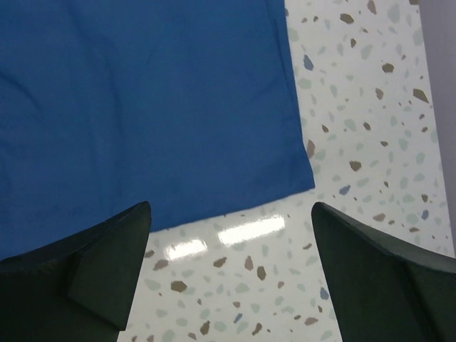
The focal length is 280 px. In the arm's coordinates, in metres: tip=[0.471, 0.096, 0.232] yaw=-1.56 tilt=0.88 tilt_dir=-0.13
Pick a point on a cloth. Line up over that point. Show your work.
Cloth: pixel (159, 102)
Where the gripper would land: (204, 188)
Offset right in the picture: about -0.055 m
Offset up in the picture: about 0.104 m
Picture right, in the arm's axes = (cos(yaw), sin(yaw)) = (cos(-1.56), sin(-1.56)) = (0.011, -1.000)
Picture up, in the arm's axes = (-sin(yaw), cos(yaw)) = (1.000, 0.011)
Move = offset right * picture right + offset up * picture up = -0.055 * (0.011, -1.000) + 0.104 * (1.000, 0.011) = (0.103, 0.056) m
New position = tip + move = (0.471, 0.096) + (0.103, 0.056) = (0.574, 0.152) m
Distance to move = sqrt(0.103^2 + 0.056^2) = 0.117 m
Lined up already (within 0.02 m)? 0.117 >= 0.02, so no
